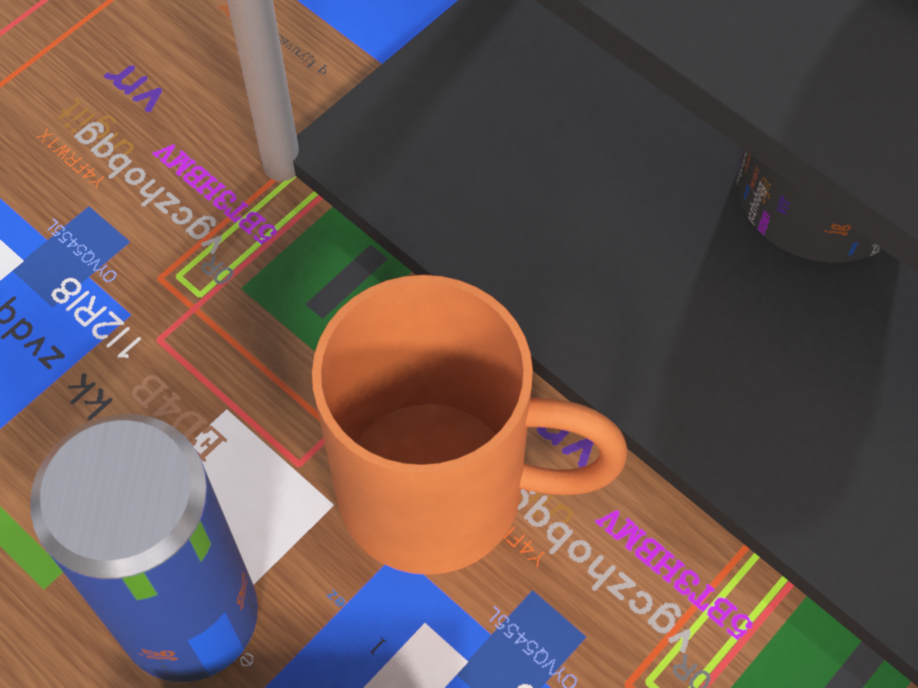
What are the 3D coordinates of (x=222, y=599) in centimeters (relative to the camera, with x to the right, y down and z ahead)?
(-8.0, 8.7, 49.0)

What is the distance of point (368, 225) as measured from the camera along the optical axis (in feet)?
2.044

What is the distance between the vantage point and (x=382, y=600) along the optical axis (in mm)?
557

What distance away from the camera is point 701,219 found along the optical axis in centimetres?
62.1

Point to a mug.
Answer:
(434, 407)

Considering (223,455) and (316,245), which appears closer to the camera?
(223,455)

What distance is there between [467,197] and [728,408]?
0.145m

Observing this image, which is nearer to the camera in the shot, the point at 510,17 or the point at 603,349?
the point at 603,349

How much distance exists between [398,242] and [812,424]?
0.187 meters

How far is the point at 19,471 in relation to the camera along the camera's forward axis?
1.909 ft

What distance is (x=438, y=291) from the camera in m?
0.505

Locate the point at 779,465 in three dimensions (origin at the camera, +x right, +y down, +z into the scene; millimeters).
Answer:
(126, 48, 570)

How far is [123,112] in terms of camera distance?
66.1cm

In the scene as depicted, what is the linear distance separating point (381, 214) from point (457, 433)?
0.105 meters

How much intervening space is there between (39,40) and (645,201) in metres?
0.294

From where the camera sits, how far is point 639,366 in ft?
1.934

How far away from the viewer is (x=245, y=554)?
566mm
